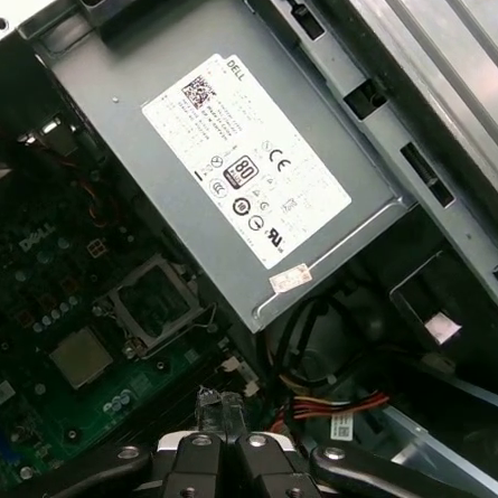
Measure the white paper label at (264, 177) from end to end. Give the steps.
Actual size ≈ 7.7 cm
Edge pixels: (185, 77), (310, 235)
Size in the image = √((310 − 185)² + (235 − 77)²) = 201 px
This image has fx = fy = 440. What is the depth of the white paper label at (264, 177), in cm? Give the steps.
Depth = focal length × actual size ÷ size in the image = 440 × 7.7 ÷ 201 = 16.9 cm
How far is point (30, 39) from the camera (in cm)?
16.4
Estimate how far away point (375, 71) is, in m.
0.161
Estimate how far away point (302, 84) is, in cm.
17.2
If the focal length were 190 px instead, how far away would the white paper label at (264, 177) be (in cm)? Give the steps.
Depth = focal length × actual size ÷ size in the image = 190 × 7.7 ÷ 201 = 7.3 cm
